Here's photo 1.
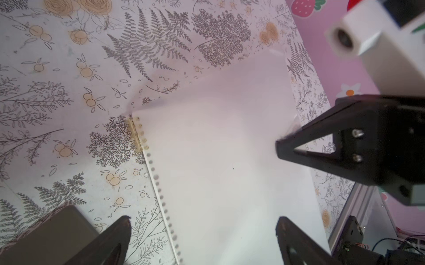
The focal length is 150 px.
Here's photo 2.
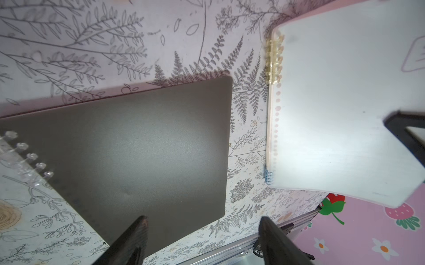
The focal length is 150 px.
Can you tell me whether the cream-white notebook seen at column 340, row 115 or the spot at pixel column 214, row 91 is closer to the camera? The spot at pixel column 214, row 91.
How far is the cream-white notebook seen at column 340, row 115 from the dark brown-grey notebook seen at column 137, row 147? 230 mm.
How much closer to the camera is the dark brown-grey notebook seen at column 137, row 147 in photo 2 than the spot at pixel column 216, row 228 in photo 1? 80 mm.
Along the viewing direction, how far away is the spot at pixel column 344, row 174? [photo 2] 207 mm.
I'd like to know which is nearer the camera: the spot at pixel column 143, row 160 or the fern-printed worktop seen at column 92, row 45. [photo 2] The fern-printed worktop seen at column 92, row 45.
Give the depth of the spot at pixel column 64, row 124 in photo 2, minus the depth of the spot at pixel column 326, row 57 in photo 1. -331 mm.
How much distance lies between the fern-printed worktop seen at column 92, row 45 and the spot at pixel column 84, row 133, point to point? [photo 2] 61 mm.
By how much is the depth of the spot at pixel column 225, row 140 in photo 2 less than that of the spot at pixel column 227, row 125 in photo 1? 61 mm.
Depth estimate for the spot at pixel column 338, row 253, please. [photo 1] 352 mm.
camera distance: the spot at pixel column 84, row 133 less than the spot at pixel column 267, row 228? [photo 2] Nope.
